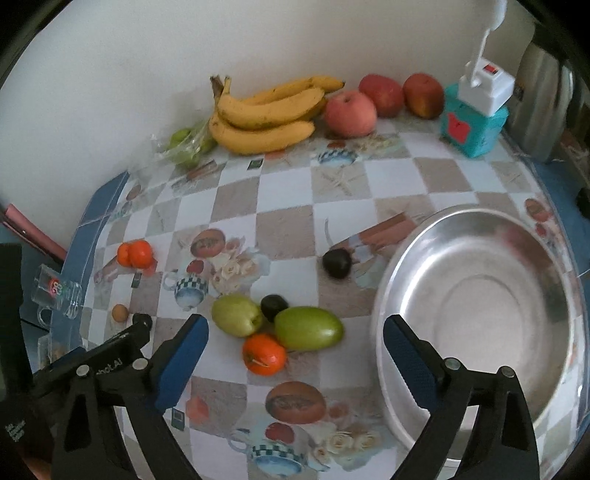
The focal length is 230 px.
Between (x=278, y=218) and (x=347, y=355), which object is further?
(x=278, y=218)

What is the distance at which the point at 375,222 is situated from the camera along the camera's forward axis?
0.710ft

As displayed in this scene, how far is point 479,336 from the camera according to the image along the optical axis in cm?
14.2

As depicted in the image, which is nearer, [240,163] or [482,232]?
[482,232]

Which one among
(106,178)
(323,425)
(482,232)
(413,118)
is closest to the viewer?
(323,425)

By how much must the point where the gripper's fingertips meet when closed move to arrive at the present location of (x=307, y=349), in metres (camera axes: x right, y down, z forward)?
(0.009, 0.036, 0.032)

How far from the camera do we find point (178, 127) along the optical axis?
0.382 meters

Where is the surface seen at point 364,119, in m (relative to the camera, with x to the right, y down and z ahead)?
(0.091, -0.172, 0.245)

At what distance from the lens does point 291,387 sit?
17.0cm

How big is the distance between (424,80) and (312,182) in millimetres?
261

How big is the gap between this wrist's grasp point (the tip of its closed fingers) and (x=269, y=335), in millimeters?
56

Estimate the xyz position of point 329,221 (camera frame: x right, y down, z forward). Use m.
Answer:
(0.036, -0.033, 0.230)

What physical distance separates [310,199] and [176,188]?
23.7 centimetres

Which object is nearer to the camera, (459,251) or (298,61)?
(459,251)

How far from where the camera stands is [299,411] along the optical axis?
0.518ft

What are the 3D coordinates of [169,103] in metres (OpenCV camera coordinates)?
(-0.257, -0.309, 0.336)

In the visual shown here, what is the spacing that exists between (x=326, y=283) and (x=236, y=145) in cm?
23.8

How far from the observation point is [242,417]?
164 millimetres

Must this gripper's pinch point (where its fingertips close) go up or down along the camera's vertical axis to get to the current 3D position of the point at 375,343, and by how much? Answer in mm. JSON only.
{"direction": "down", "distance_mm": 26}

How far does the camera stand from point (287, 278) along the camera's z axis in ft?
0.707

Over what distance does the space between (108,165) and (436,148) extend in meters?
0.757

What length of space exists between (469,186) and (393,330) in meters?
0.227

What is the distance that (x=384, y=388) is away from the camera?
12.6cm

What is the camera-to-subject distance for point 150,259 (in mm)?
268

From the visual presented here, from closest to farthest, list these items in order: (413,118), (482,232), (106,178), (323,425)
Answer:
1. (323,425)
2. (482,232)
3. (413,118)
4. (106,178)

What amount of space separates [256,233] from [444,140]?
298 millimetres

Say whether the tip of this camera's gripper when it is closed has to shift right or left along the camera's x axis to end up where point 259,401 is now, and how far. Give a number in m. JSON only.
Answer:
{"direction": "left", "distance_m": 0.032}
